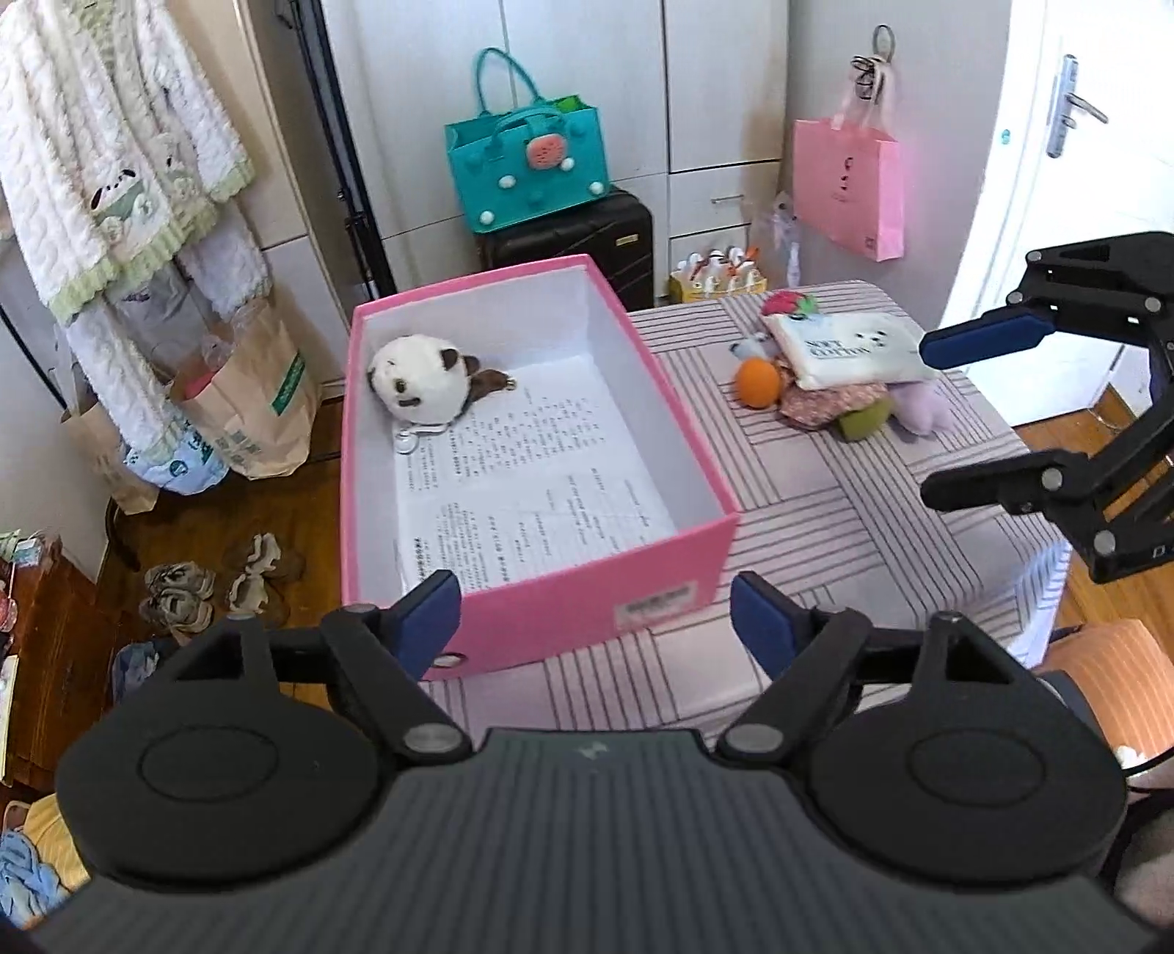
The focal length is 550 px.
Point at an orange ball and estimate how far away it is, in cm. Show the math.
Location: (756, 382)
Edge pixels: (757, 357), (757, 409)
Apparent span = 409 - 357 = 52 px
Real span ≈ 4.4 cm
Distance = focal length * real span / apparent span = 550 * 4.4 / 52 = 46.5 cm
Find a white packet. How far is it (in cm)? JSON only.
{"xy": [841, 349], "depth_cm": 42.2}
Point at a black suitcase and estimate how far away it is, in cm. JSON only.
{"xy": [609, 230], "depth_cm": 102.5}
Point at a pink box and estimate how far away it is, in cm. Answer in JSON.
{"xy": [536, 316], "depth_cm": 47.2}
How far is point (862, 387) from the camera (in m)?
0.404
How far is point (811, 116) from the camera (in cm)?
107.3
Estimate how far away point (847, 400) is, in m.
0.401
